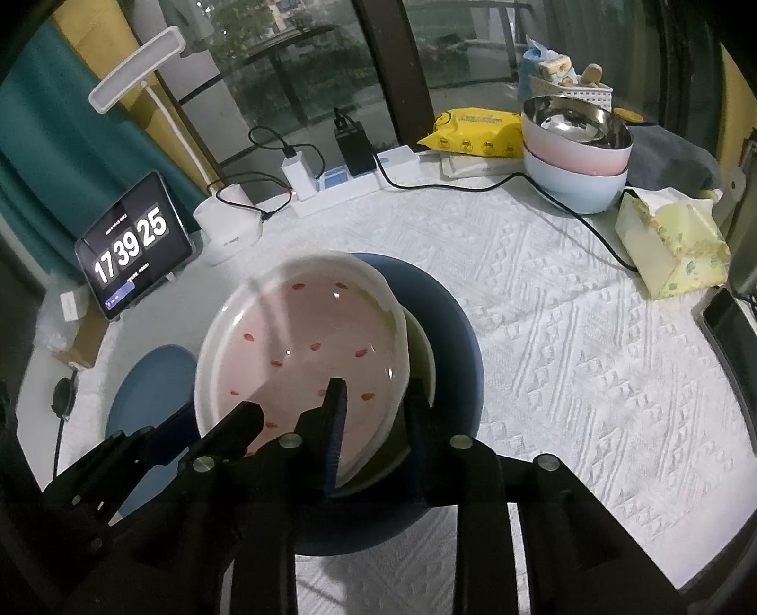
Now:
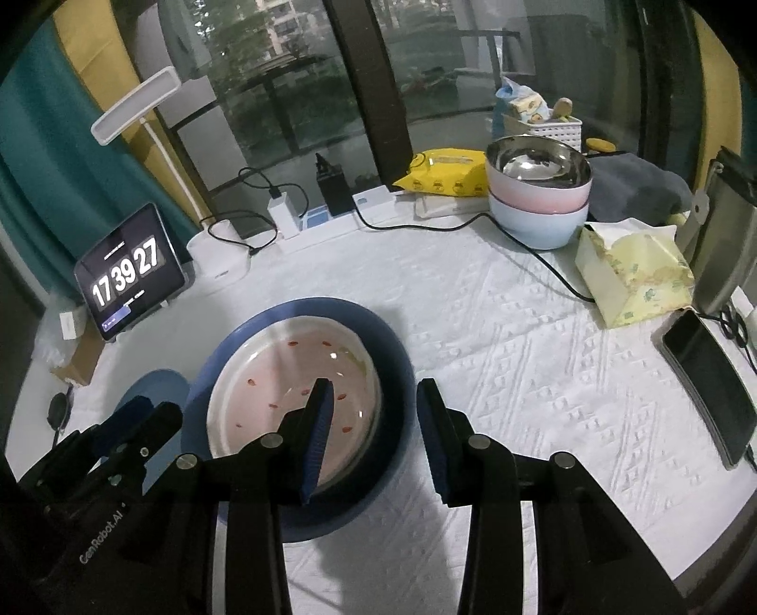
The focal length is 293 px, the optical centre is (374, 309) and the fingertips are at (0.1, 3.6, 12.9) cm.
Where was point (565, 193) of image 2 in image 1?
[606, 154]
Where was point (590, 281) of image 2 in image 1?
[632, 249]
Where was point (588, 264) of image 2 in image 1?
[630, 231]
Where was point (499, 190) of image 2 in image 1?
[538, 148]
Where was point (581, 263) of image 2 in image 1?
[622, 230]
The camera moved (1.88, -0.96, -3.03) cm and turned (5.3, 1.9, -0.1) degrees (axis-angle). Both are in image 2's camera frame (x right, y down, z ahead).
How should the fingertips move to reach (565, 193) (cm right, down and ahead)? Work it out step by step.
Same point in image 1: (606, 154)
Lens distortion: too large to triangulate
Estimated depth ≈ 20.5 cm
Right of the camera ≈ 17.0 cm
Down from the camera ≈ -10.3 cm
Offset = (right, down, depth) − fingertips = (17.0, -10.3, 20.5) − (0.1, 3.6, 12.9) = (16.9, -13.9, 7.6) cm
Between the fingers? no
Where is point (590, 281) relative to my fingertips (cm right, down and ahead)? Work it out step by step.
Same point in image 1: (632, 249)
Lens distortion: too large to triangulate
Estimated depth ≈ 22.4 cm
Right of the camera ≈ 20.7 cm
Down from the camera ≈ -2.7 cm
Offset = (right, down, depth) − fingertips = (20.7, -2.7, 22.4) − (0.1, 3.6, 12.9) = (20.6, -6.3, 9.5) cm
Between the fingers? no
